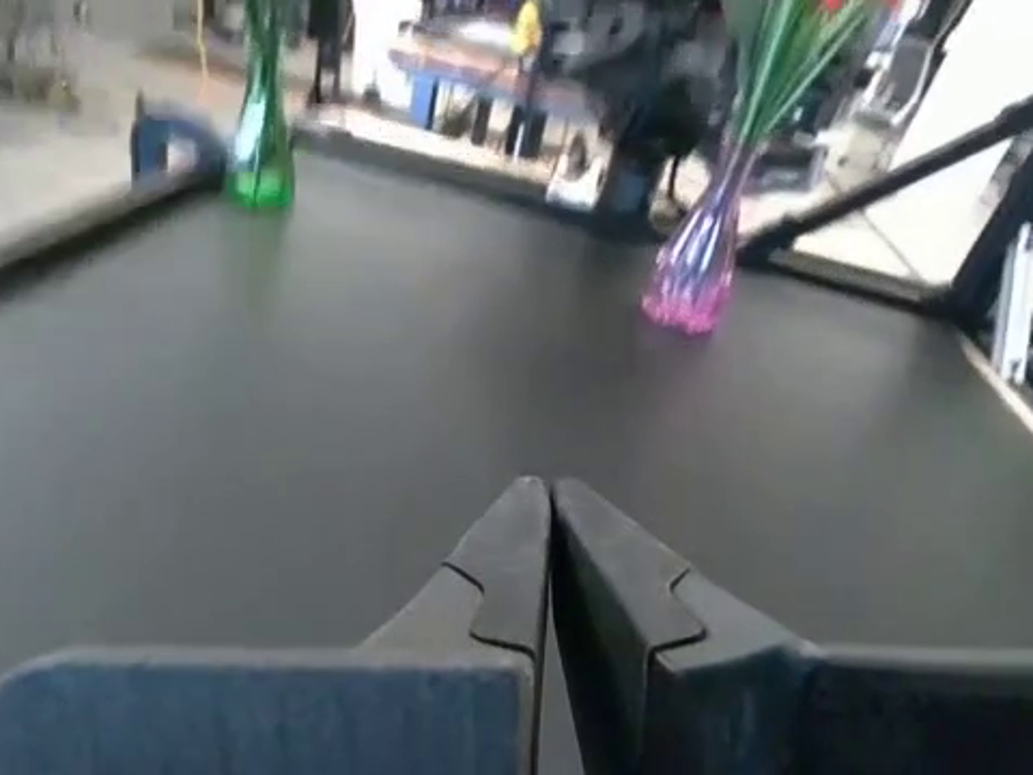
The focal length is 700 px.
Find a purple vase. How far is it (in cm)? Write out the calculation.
Position in the image: (691, 278)
Endpoints: (675, 327), (736, 146)
Size in pixels = √((736 - 675)² + (327 - 146)²) = 191 px
Real size ≈ 14.1 cm
Depth = focal length · real size / size in pixels = 700 · 14.1 / 191 = 51.7 cm
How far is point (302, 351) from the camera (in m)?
0.42
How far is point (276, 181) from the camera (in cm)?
59.9
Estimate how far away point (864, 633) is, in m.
0.32
